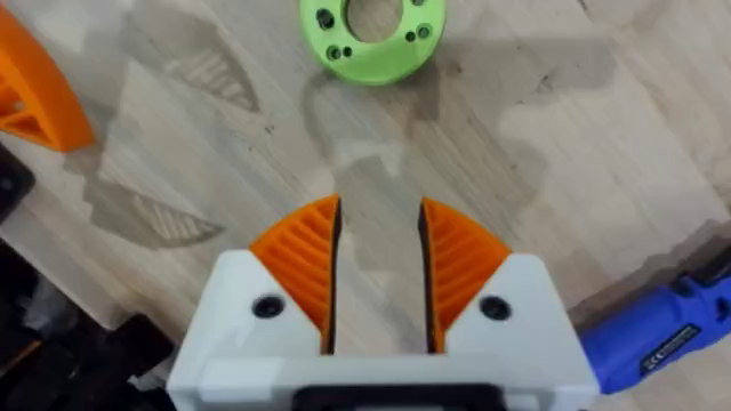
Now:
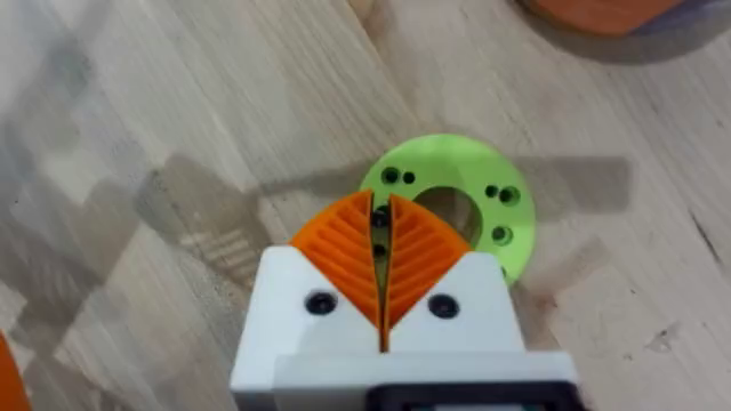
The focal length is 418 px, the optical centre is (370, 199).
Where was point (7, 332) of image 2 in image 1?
[60, 165]
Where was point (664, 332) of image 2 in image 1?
[546, 77]
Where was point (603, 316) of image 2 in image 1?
[498, 73]
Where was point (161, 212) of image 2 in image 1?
[142, 49]
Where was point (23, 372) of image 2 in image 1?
[82, 191]
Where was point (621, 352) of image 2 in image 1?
[515, 99]
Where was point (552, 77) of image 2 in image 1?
out of view
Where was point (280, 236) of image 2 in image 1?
[238, 52]
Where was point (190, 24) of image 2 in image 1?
out of view
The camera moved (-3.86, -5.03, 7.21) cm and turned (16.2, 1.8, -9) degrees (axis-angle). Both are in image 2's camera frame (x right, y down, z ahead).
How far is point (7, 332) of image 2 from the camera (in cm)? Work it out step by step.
Match in image 1: (60, 165)
Lens distortion: small
Corrected for the turn = (60, 165) rotated by (-16.2, -1.8, 9) degrees = (39, 233)
Parallax in y = 233 - 332 = -99 px
Pixels from centre = 233 - 199 = 34 px
Depth = (focal length * move down - pixels from centre * move ahead) / parallax = (418 * (-5.03) - 34 * 7.21) / (-99) = (-2102.54 - 245.14) / (-99) = -2347.68 / (-99) = 23.7 cm
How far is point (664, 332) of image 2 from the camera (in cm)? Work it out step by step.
Match in image 1: (546, 77)
Lens distortion: small
Corrected for the turn = (546, 77) rotated by (-16.2, -1.8, 9) degrees = (533, 225)
Parallax in x = 533 - 664 = -131 px
Pixels from centre = 533 - 370 = 163 px
Depth = (focal length * move right - pixels from centre * move ahead) / parallax = (418 * (-3.86) - 163 * 7.21) / (-131) = (-1613.48 - 1175.23) / (-131) = -2788.71 / (-131) = 21.3 cm
